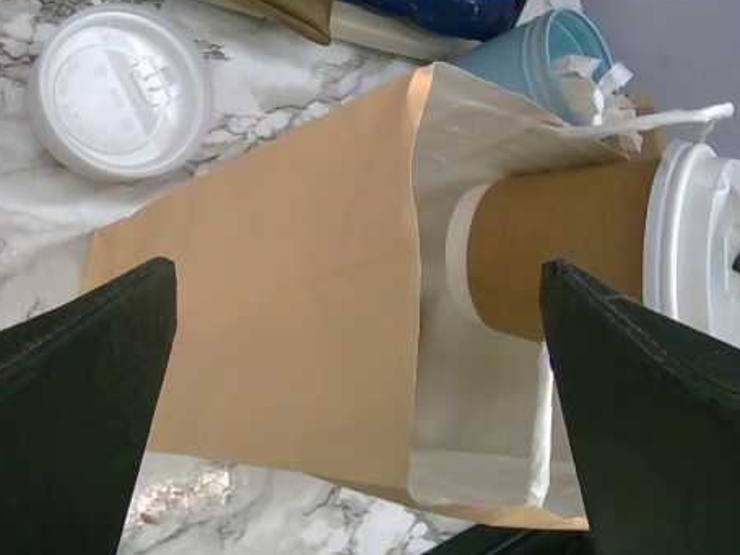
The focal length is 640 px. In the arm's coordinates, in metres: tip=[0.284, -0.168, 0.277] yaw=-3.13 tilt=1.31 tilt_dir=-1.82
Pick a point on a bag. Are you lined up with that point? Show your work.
Bag: pixel (274, 316)
Where the gripper would land if lowered vertically: (33, 349)
Gap right in the image ≈ 0.020 m
Gap up in the image ≈ -0.001 m
Image right, in the arm's axes = (cos(yaw), sin(yaw)) = (cos(-3.13), sin(-3.13)) = (-1.000, -0.012)
Image up, in the arm's axes = (-sin(yaw), cos(yaw)) = (0.012, -1.000)
Move = gap right · image right + gap up · image up = 0.020 · (-1.000, -0.012) + (-0.001) · (0.012, -1.000) = (-0.020, 0.001) m
Target = tip + move = (0.284, -0.168) + (-0.020, 0.001) = (0.264, -0.167) m
Distance to move = √((-0.020)² + 0.001²) = 0.02002 m
Lined up (within 0.02 m)? 0.02002 ≥ 0.02, so no
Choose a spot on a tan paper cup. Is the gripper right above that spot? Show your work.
Tan paper cup: pixel (571, 246)
Where the gripper would land if lowered vertically: (33, 349)
Gap right in the image ≈ 0.098 m
Gap up in the image ≈ 0.023 m
Image right, in the arm's axes = (cos(yaw), sin(yaw)) = (cos(-3.13), sin(-3.13)) = (-1.000, -0.012)
Image up, in the arm's axes = (-sin(yaw), cos(yaw)) = (0.012, -1.000)
Move = gap right · image right + gap up · image up = 0.098 · (-1.000, -0.012) + 0.023 · (0.012, -1.000) = (-0.098, -0.024) m
Target = tip + move = (0.284, -0.168) + (-0.098, -0.024) = (0.186, -0.192) m
Distance to move = √((-0.098)² + (-0.024)²) = 0.101 m
Lined up (within 0.02 m)? 0.101 ≥ 0.02, so no
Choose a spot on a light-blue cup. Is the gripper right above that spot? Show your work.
Light-blue cup: pixel (544, 64)
Where the gripper would land if lowered vertically: (33, 349)
Gap right in the image ≈ 0.257 m
Gap up in the image ≈ 0.202 m
Image right, in the arm's axes = (cos(yaw), sin(yaw)) = (cos(-3.13), sin(-3.13)) = (-1.000, -0.012)
Image up, in the arm's axes = (-sin(yaw), cos(yaw)) = (0.012, -1.000)
Move = gap right · image right + gap up · image up = 0.257 · (-1.000, -0.012) + 0.202 · (0.012, -1.000) = (-0.255, -0.205) m
Target = tip + move = (0.284, -0.168) + (-0.255, -0.205) = (0.029, -0.373) m
Distance to move = √((-0.255)² + (-0.205)²) = 0.327 m
Lined up (within 0.02 m)? 0.327 ≥ 0.02, so no
